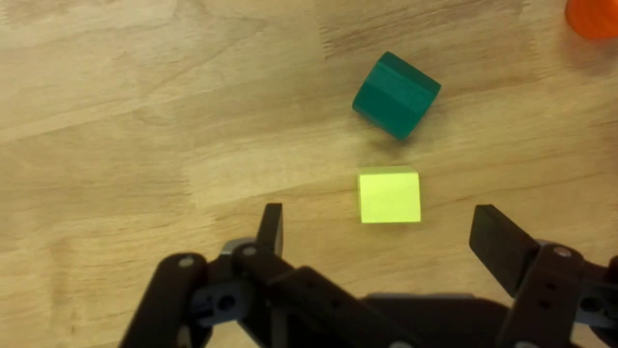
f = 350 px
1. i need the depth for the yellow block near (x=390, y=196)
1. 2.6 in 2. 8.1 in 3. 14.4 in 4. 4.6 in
2.
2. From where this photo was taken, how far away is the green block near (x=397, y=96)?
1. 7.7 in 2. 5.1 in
1.
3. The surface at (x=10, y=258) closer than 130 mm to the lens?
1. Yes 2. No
2.
